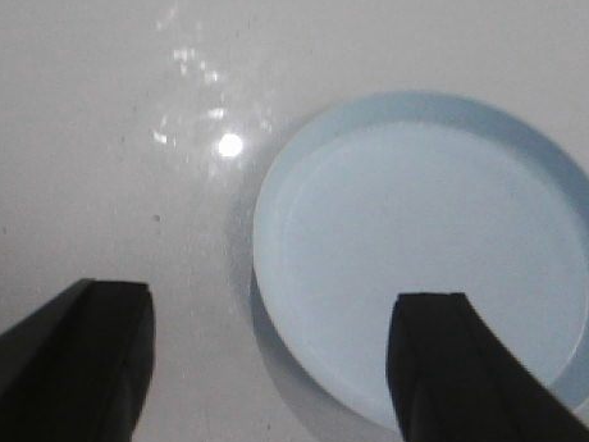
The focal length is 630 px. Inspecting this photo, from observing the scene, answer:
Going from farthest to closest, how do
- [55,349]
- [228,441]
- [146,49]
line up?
[146,49] > [228,441] > [55,349]

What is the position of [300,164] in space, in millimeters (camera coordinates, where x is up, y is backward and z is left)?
(31, -344, -3)

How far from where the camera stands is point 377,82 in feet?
1.224

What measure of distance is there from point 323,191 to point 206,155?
0.067 meters

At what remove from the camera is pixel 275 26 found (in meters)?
0.384

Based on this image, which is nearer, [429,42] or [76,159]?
[76,159]

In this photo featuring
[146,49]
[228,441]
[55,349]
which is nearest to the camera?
[55,349]

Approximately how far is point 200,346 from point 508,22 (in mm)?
280

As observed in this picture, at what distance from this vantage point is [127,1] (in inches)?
15.05

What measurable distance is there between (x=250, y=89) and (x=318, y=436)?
0.192m

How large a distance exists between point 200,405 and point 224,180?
11.5cm

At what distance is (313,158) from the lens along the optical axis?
0.346m

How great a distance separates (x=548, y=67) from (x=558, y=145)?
2.72 inches

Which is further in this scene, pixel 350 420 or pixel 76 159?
pixel 76 159

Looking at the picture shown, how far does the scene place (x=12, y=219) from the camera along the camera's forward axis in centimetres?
31.8

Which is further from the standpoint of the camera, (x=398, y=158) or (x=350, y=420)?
(x=398, y=158)

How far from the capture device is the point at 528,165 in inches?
14.08

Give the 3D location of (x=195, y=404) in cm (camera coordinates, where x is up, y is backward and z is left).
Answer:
(-8.3, -29.1, 4.5)

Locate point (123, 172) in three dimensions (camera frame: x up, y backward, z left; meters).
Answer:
(0.026, -0.334, 0.091)

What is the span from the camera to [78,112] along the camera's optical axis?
1.137ft

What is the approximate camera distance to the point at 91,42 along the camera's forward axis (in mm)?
367

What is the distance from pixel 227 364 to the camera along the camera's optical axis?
0.980 ft

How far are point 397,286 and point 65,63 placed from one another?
22.6 cm
